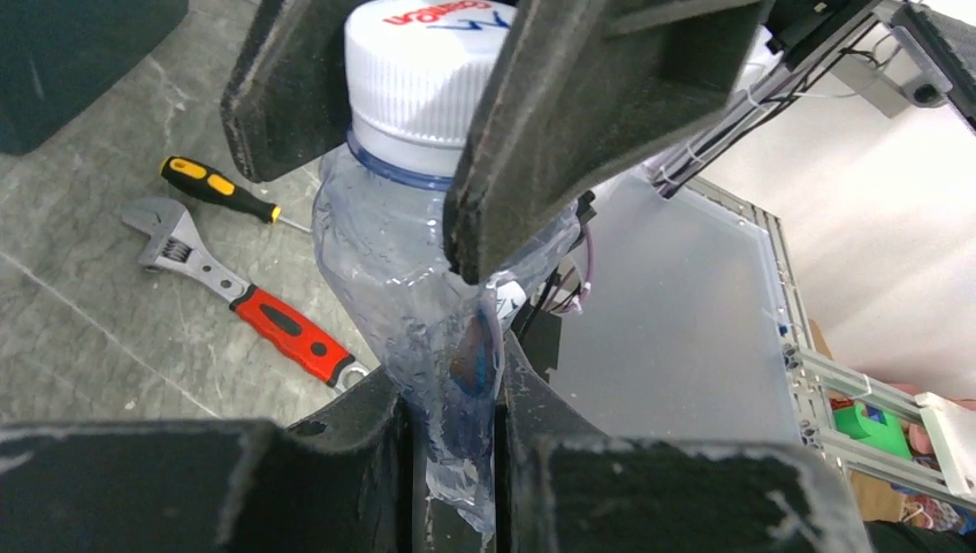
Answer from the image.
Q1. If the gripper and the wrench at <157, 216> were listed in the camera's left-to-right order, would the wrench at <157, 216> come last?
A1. no

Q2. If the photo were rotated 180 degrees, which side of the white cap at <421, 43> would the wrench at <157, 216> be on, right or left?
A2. right

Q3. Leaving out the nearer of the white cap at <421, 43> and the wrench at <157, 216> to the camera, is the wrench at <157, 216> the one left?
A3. yes

